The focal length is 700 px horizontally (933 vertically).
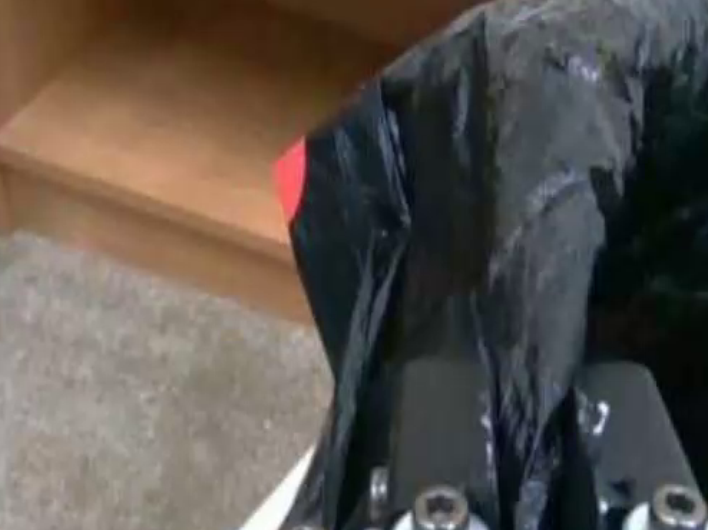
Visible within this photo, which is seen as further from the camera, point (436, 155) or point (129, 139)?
point (129, 139)

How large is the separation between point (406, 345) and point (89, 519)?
0.391 meters

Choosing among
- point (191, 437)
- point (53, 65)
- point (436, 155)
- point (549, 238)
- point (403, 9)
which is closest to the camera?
point (549, 238)

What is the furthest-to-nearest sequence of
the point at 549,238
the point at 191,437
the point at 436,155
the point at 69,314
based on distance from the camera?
the point at 69,314, the point at 191,437, the point at 436,155, the point at 549,238

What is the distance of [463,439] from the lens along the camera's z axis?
0.098m

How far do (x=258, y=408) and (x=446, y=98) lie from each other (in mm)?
420

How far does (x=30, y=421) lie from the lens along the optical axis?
505 mm

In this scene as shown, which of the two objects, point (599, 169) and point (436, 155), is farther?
point (436, 155)

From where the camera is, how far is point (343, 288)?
15.7 cm

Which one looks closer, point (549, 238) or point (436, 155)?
point (549, 238)

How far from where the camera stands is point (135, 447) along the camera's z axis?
502 mm

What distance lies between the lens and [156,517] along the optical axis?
0.470 m

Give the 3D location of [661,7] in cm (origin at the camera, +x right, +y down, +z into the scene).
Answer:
(6.7, -4.2, 14.9)

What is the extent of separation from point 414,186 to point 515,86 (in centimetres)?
2.8

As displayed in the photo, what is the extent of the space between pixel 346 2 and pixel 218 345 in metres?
0.348

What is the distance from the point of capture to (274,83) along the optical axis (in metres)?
0.691

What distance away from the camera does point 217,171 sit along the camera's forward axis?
23.42 inches

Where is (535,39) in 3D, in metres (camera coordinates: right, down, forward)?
(0.034, -0.031, 0.130)

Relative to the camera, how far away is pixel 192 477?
492 mm

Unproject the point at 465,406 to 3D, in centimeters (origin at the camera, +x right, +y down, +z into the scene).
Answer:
(1.7, 1.6, 10.3)

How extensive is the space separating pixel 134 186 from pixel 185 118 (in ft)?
0.283

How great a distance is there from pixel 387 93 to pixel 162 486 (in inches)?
15.06

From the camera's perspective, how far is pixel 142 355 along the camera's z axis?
554 mm
